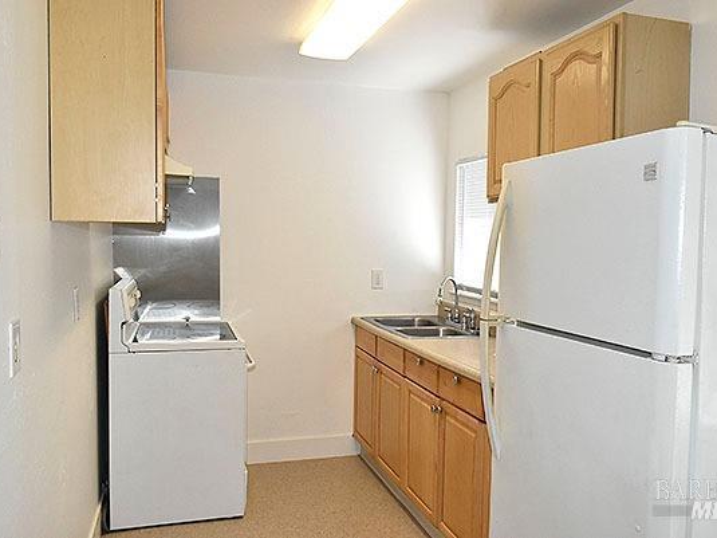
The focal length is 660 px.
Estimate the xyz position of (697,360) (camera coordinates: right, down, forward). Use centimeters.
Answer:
(74, 20, 142)

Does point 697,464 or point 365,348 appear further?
point 365,348

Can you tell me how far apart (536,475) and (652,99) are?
1324 mm

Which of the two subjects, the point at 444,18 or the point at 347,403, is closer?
the point at 444,18

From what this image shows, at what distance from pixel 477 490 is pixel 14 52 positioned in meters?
2.14

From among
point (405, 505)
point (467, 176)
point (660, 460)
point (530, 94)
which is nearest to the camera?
point (660, 460)

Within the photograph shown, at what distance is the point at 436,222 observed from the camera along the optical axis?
174 inches

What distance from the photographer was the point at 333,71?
3891 millimetres

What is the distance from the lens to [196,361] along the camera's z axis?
3252 mm

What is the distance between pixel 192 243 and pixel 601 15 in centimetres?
255

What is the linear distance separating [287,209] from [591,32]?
226 centimetres

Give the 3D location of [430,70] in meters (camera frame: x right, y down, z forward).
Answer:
(0.42, -1.15, 3.80)

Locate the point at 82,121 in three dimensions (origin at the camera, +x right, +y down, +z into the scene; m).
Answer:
(-0.83, -0.44, 1.98)

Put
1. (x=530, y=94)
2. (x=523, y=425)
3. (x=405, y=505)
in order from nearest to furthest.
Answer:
(x=523, y=425) < (x=530, y=94) < (x=405, y=505)

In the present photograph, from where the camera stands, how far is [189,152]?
3.95m

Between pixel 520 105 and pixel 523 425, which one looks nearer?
pixel 523 425

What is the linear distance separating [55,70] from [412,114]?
273 cm

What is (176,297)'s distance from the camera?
4.03m

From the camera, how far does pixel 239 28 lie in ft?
10.2

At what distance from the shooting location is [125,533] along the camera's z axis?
10.4 ft

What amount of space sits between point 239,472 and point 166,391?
1.83 feet

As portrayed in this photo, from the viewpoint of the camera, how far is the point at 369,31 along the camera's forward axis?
9.58 ft

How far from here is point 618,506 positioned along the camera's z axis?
154 centimetres
